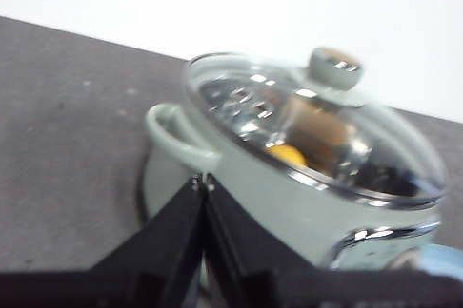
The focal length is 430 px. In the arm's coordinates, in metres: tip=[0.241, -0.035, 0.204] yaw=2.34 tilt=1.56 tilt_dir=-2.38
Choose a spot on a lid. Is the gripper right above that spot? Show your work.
Lid: pixel (359, 157)
Spot straight below the gripper: below the image
Gap right in the image ≈ 0.197 m
Gap up in the image ≈ 0.278 m
Image right, in the arm's axes = (cos(yaw), sin(yaw)) = (cos(2.34), sin(2.34)) = (-0.696, 0.718)
Image up, in the arm's axes = (-sin(yaw), cos(yaw)) = (-0.718, -0.696)
Move = gap right × image right + gap up × image up = 0.197 × (-0.696, 0.718) + 0.278 × (-0.718, -0.696) = (-0.337, -0.052) m
New position = tip + move = (0.241, -0.035) + (-0.337, -0.052) = (-0.096, -0.087) m
Distance to move = √((-0.337)² + (-0.052)²) = 0.341 m
Lined up (within 0.02 m)? 0.341 ≥ 0.02, so no
